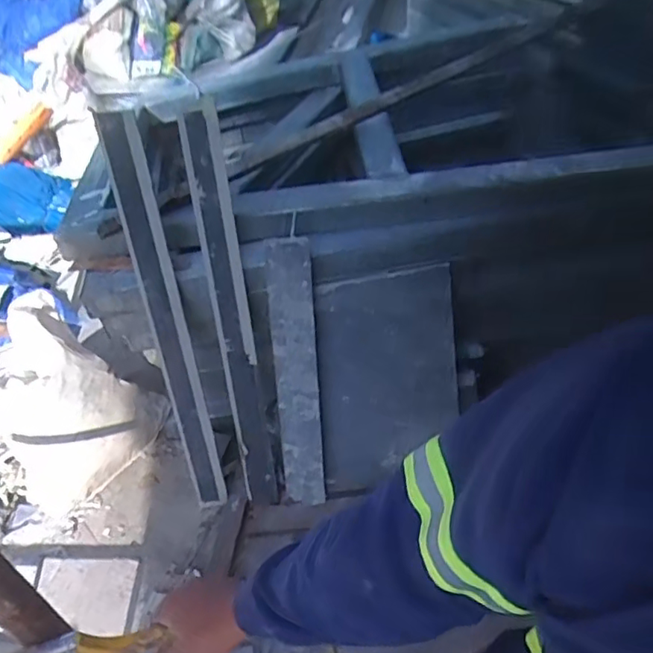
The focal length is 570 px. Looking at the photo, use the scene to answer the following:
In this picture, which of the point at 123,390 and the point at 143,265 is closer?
the point at 143,265

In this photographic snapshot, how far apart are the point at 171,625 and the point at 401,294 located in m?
0.98

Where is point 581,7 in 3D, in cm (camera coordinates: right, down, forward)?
(87.0, -109.1, 194.9)

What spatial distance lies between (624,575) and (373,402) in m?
1.32

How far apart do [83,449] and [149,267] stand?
2.128ft

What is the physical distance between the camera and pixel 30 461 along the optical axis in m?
1.69

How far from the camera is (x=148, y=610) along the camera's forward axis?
143.1 cm

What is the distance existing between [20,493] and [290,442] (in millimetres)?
831

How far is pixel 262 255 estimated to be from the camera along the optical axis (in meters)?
1.33

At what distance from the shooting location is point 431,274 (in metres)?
1.42

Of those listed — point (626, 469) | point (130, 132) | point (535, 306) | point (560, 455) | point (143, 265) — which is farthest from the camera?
point (535, 306)

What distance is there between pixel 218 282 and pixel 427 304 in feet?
1.73

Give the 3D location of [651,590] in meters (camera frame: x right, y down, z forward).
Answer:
(0.108, 0.087, 0.189)

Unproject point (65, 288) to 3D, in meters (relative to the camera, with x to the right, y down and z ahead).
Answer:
(-1.133, -0.164, 2.481)

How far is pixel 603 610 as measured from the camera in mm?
204

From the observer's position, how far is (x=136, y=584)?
1.49 m

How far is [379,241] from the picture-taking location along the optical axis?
1.37m

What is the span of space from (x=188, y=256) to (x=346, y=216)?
1.269 ft

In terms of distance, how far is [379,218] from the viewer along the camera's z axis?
4.537ft

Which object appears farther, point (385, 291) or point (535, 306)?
point (535, 306)

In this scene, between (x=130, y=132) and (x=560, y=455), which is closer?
(x=560, y=455)

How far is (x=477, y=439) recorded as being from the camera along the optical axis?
5.371 ft

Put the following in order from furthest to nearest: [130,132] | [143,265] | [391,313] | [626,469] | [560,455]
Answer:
1. [391,313]
2. [143,265]
3. [130,132]
4. [560,455]
5. [626,469]
